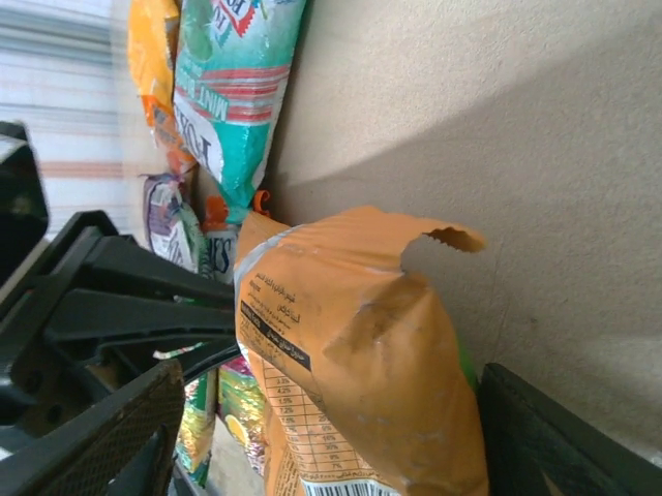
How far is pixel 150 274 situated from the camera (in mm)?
172

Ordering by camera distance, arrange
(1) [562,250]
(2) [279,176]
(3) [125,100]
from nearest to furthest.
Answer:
1. (1) [562,250]
2. (2) [279,176]
3. (3) [125,100]

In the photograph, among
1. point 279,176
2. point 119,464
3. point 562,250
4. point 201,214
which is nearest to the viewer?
point 119,464

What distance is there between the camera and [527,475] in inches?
2.91

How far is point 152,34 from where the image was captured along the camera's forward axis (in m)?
0.381

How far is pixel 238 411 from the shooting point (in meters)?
0.218

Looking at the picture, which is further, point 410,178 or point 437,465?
point 410,178

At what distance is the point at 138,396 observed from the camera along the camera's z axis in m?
0.076

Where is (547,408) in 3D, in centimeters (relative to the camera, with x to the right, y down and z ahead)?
(3.8, 2.9, 7.1)

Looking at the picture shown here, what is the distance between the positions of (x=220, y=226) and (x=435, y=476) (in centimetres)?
20.6

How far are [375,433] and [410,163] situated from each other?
9.2cm

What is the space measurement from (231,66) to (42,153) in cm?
76.6

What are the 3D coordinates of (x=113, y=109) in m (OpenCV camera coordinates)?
(-0.443, -0.281, 0.831)

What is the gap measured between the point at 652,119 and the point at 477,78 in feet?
0.148

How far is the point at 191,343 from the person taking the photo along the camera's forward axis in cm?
17.0

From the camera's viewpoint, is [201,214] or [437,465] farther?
[201,214]

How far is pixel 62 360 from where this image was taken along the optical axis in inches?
5.97

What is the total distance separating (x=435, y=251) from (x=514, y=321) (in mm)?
32

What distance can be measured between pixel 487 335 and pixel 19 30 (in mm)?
966

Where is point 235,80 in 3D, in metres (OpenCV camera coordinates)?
(-0.042, -0.075, 0.184)

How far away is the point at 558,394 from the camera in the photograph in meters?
0.101

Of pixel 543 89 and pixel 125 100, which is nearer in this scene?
pixel 543 89

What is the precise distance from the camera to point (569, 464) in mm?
62
